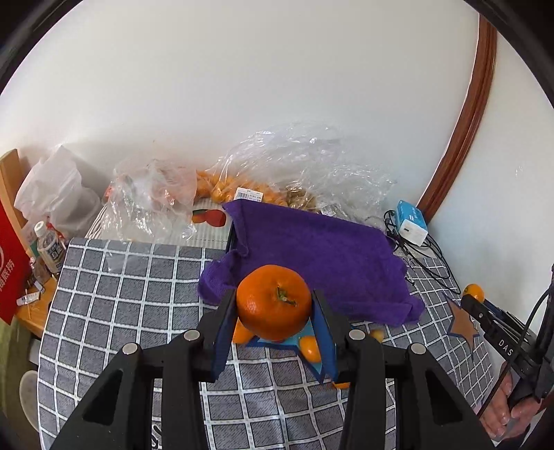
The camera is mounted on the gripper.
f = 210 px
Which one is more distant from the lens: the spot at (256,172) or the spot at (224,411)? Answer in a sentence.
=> The spot at (256,172), it's more distant.
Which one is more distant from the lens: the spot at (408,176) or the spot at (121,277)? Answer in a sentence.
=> The spot at (408,176), it's more distant.
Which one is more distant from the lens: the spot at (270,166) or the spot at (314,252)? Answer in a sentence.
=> The spot at (270,166), it's more distant.
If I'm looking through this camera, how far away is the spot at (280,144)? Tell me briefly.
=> About 40.8 centimetres from the camera.
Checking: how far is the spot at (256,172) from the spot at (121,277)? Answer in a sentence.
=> I get 33.7 centimetres.
